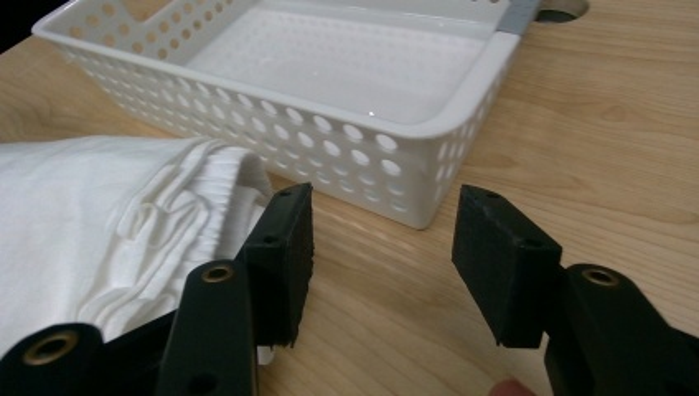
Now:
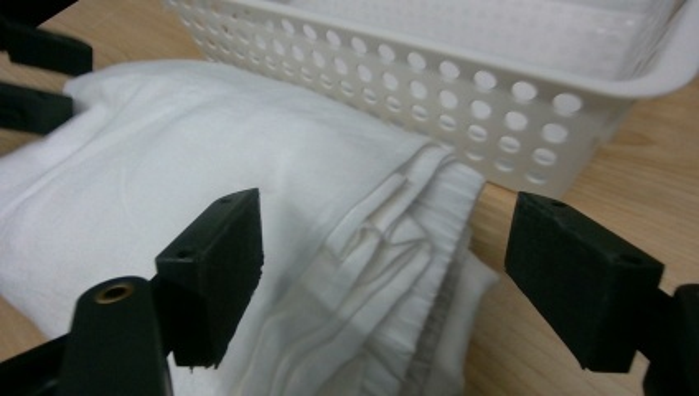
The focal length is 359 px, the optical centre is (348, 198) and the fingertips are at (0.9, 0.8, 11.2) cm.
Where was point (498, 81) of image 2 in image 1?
[331, 124]
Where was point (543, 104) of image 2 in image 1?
[371, 143]
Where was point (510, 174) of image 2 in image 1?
[379, 203]
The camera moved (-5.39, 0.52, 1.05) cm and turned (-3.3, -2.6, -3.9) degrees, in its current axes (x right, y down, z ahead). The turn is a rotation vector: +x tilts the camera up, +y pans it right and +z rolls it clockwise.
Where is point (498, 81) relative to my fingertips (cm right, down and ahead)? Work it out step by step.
Same point in image 1: (331, 124)
Lens distortion: small
Without the rotation = (331, 124) rotated by (3.3, 2.6, 3.9) degrees = (353, 102)
Parallax in x = 353 - 498 = -145 px
Pixels from centre = 353 - 348 = 5 px
Depth = (focal length × move right - pixels from centre × move ahead) / parallax = (359 × (-5.39) - 5 × 1.05) / (-145) = (-1935.01 - 5.25) / (-145) = -1940.26 / (-145) = 13.4 cm
Right of the camera = (x - centre x) × depth / focal length = (498 - 348) × 13.4 / 359 = 5.6 cm
Down from the camera = (y - centre y) × depth / focal length = (81 - 198) × 13.4 / 359 = -4.4 cm
Offset = (right, down, depth) - fingertips = (5.6, -4.4, 13.4) - (0.9, 0.8, 11.2) = (4.7, -5.2, 2.2) cm
If I closed now, would that point be between the fingertips? no
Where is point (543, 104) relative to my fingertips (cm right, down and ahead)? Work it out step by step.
Same point in image 1: (371, 143)
Lens distortion: small
Without the rotation = (371, 143) rotated by (3.3, 2.6, 3.9) degrees = (392, 124)
Parallax in x = 392 - 543 = -151 px
Pixels from centre = 392 - 348 = 44 px
Depth = (focal length × move right - pixels from centre × move ahead) / parallax = (359 × (-5.39) - 44 × 1.05) / (-151) = (-1935.01 - 46.2) / (-151) = -1981.21 / (-151) = 13.1 cm
Right of the camera = (x - centre x) × depth / focal length = (543 - 348) × 13.1 / 359 = 7.1 cm
Down from the camera = (y - centre y) × depth / focal length = (104 - 198) × 13.1 / 359 = -3.4 cm
Offset = (right, down, depth) - fingertips = (7.1, -3.4, 13.1) - (0.9, 0.8, 11.2) = (6.2, -4.2, 1.9) cm
If I closed now, would that point be between the fingertips? no
